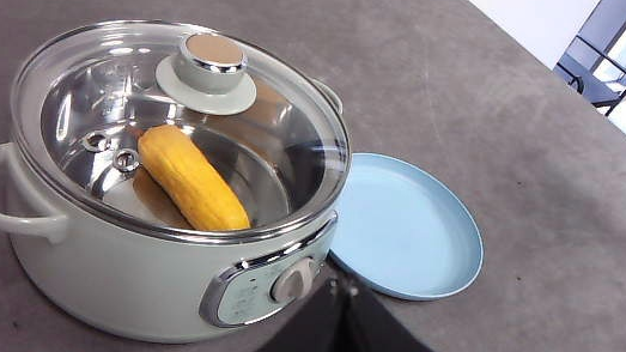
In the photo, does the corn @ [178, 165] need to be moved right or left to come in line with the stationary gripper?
Right.
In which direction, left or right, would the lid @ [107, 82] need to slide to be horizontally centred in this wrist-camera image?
Right.
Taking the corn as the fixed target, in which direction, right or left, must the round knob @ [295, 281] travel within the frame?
Left.
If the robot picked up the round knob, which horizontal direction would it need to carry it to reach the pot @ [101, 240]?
Left.
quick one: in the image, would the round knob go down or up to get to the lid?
Up.
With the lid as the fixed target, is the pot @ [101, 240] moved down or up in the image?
Up.
